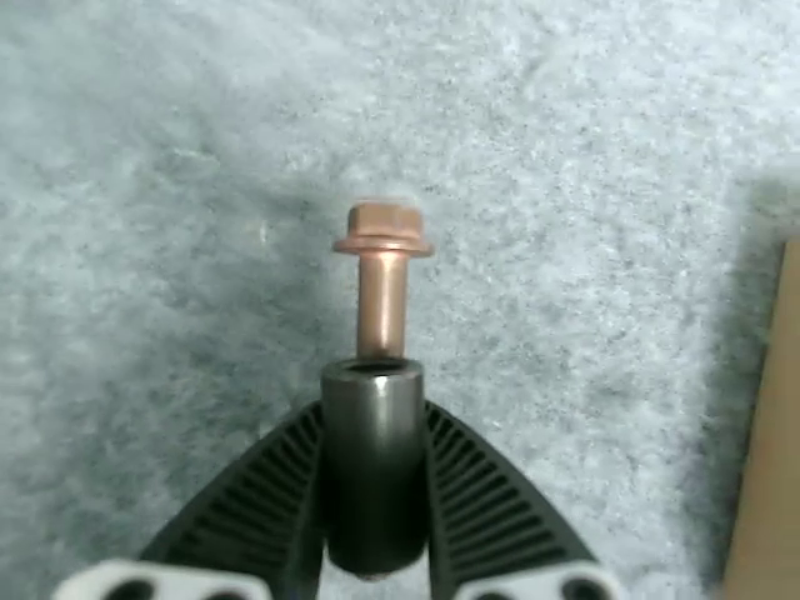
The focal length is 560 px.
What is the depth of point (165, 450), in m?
0.155
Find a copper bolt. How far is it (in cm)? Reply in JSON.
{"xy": [384, 231], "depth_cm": 11.5}
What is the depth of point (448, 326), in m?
0.184
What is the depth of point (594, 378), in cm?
18.5
